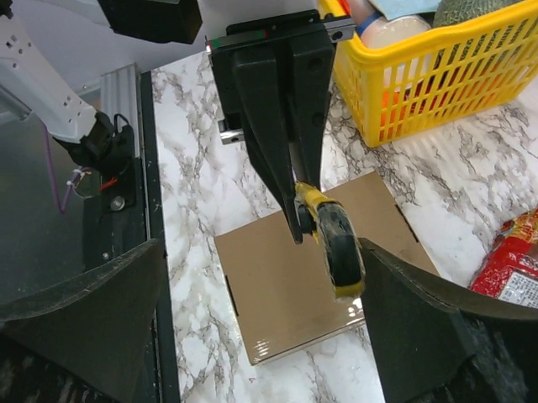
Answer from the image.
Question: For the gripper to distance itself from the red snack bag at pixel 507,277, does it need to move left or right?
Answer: Left.

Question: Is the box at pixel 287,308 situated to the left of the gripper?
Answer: No.

